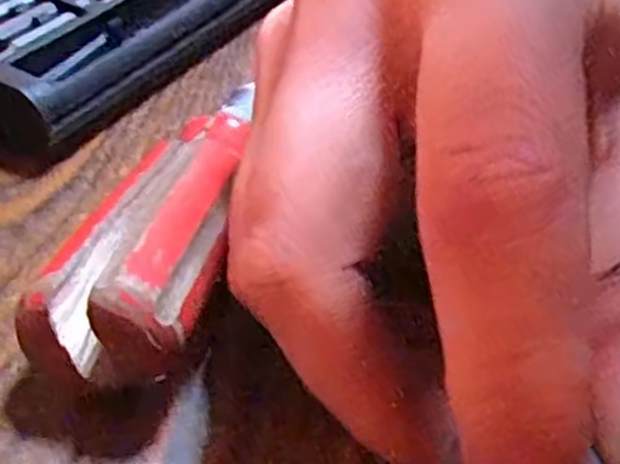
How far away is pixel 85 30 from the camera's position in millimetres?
199

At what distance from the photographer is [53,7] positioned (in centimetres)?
20.2

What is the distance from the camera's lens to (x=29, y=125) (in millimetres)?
176

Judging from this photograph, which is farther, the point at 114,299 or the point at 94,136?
the point at 94,136

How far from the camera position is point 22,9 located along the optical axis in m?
0.199

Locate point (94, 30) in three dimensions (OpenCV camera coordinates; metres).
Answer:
(-0.050, -0.047, 0.200)

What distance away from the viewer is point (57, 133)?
0.179 metres

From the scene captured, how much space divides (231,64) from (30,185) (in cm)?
6.7

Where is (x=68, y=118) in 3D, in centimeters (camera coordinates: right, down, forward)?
(-5.0, -2.4, 17.9)

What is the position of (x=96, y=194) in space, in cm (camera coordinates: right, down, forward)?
(-4.4, -0.8, 17.6)

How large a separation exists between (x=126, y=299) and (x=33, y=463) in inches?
1.21

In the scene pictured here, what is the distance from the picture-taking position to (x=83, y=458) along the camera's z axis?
0.131 meters

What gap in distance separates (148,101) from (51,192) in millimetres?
38

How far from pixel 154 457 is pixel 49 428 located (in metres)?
0.017

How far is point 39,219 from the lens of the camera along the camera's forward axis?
0.168 meters

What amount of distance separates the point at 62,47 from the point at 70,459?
4.03 inches

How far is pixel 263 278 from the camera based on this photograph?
0.373 ft

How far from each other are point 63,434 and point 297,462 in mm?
37

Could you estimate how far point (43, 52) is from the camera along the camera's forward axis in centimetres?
19.1
